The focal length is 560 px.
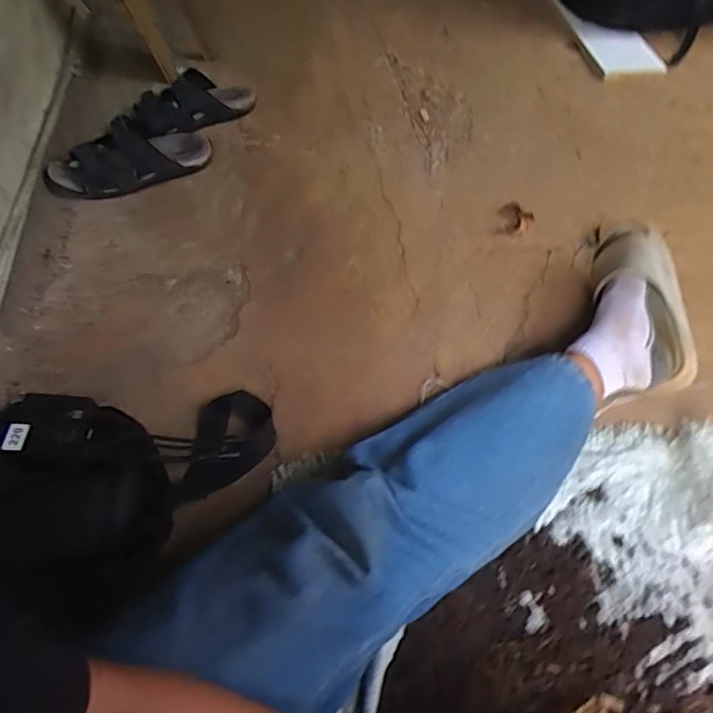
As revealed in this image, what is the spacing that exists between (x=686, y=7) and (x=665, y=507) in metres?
1.307

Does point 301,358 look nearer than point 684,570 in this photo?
No

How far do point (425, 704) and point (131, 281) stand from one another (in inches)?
28.10

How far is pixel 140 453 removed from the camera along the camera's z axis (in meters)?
0.632

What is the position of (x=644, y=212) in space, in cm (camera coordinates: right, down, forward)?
(52.0, -26.0, 101.9)

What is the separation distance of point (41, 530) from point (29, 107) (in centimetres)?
73.9

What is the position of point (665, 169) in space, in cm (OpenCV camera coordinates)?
(60.8, -36.7, 111.2)

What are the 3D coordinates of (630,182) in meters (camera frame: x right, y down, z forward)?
(0.523, -0.332, 1.076)

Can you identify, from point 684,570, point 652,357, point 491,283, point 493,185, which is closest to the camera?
point 684,570

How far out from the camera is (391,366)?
0.803 meters

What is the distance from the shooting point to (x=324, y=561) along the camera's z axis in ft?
1.660

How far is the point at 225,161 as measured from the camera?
3.473ft

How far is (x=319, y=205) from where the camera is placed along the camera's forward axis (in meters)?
1.030

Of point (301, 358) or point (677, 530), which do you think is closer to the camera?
point (677, 530)

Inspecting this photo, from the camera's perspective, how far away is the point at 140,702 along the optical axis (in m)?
0.391

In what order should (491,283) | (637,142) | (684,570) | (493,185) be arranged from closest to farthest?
1. (684,570)
2. (491,283)
3. (493,185)
4. (637,142)

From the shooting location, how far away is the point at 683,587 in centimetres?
61.9

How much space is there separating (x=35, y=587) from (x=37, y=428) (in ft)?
0.540

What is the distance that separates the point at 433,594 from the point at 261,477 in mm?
246

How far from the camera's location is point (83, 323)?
0.835 m

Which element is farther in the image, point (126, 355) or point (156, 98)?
point (156, 98)

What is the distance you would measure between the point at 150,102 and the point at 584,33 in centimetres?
107.1

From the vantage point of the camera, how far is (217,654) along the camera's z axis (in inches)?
18.15
